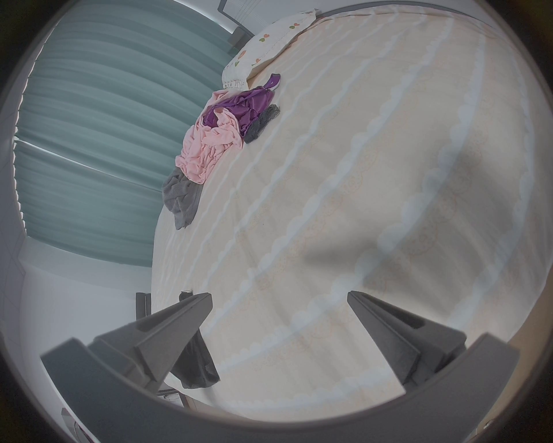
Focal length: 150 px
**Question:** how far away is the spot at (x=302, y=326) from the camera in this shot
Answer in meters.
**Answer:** Around 0.125 m.

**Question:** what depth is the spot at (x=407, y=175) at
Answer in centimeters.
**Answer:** Around 9.3 cm.

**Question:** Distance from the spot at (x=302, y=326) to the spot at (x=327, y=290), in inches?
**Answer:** Around 1.8 in.

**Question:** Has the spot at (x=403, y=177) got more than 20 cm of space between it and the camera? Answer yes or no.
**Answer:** No.

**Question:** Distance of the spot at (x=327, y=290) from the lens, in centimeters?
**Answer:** Around 12.0 cm.

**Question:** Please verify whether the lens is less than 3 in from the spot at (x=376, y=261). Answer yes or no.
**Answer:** No.

